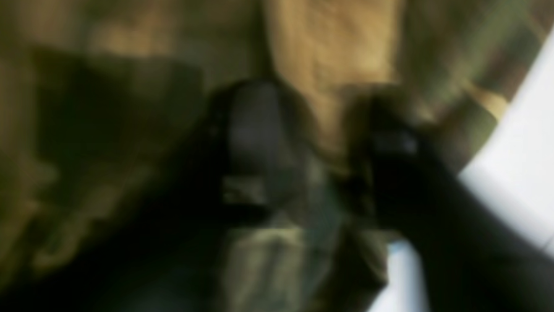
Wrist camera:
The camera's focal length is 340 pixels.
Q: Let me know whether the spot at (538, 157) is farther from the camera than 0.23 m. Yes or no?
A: No
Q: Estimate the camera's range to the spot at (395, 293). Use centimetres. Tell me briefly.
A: The z-distance from the camera to the spot at (395, 293) is 15.4 cm.
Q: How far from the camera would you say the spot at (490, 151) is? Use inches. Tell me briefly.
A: Along the camera's viewing axis, the spot at (490, 151) is 5.5 in out.
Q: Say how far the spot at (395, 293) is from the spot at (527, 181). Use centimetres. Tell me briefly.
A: Measured in 3D, the distance from the spot at (395, 293) to the spot at (527, 181) is 8.3 cm.
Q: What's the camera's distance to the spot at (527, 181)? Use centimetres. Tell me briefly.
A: The spot at (527, 181) lies at roughly 14.9 cm from the camera.
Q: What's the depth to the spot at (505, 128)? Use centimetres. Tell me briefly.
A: Measured from the camera, the spot at (505, 128) is 13.9 cm away.
